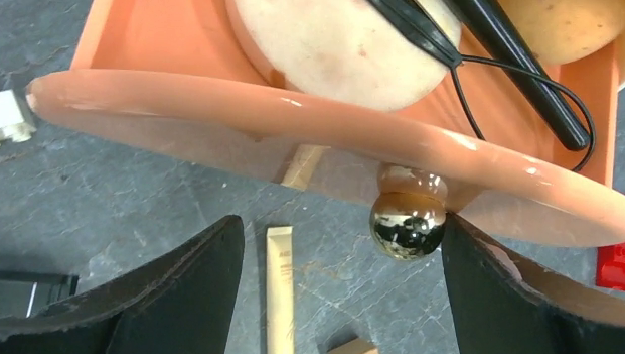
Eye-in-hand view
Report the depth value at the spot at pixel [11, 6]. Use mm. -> 282mm
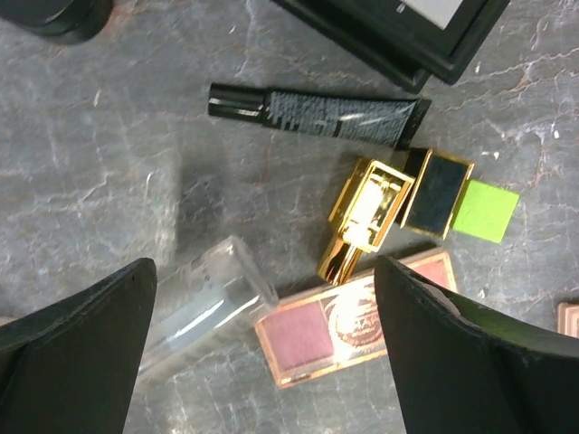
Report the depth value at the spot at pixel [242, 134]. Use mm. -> 188mm
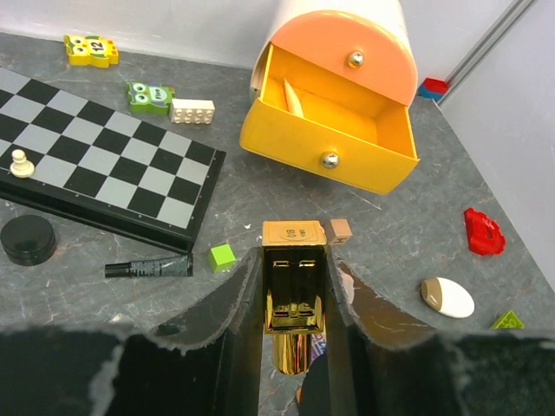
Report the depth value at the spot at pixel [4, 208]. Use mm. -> 437mm
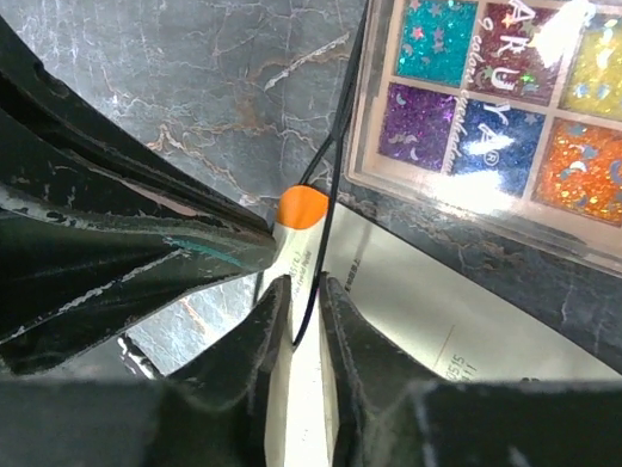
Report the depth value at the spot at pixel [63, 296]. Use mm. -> 127mm
